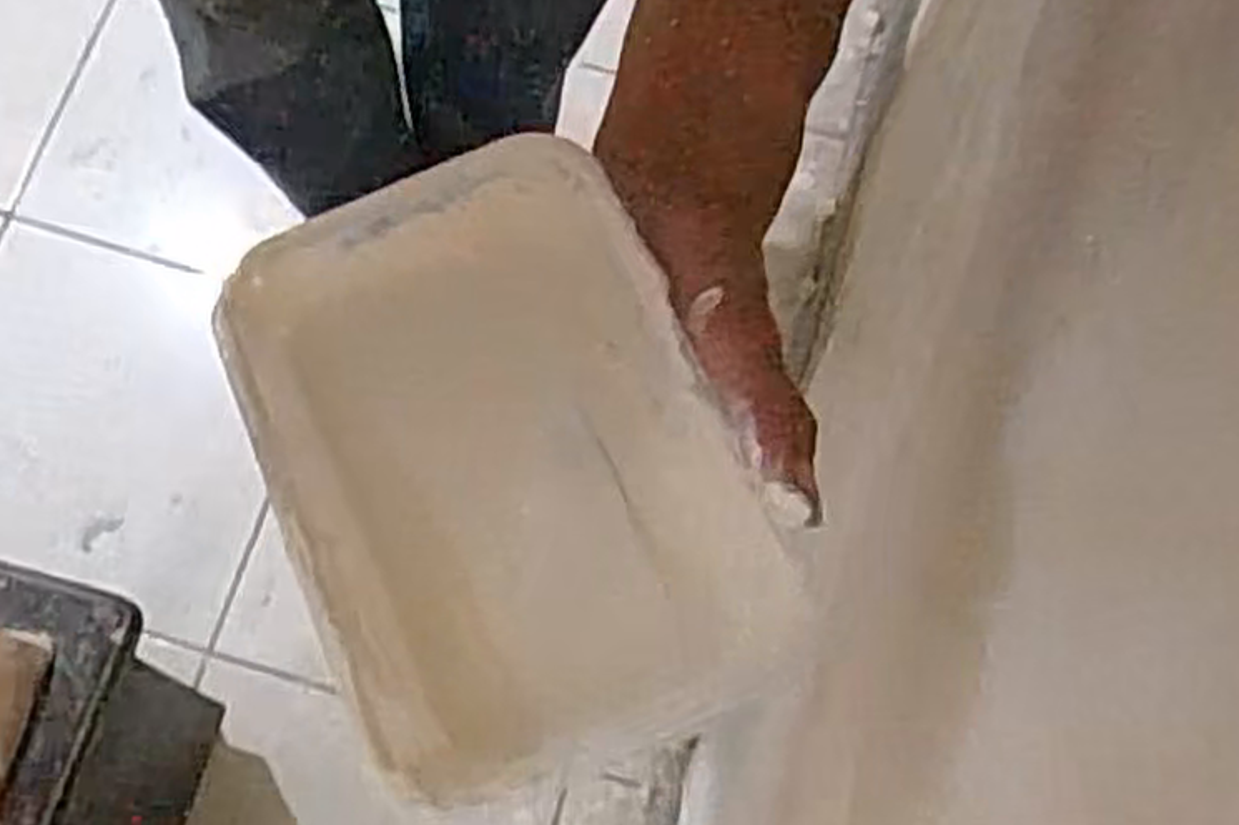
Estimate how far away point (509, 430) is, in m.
0.32
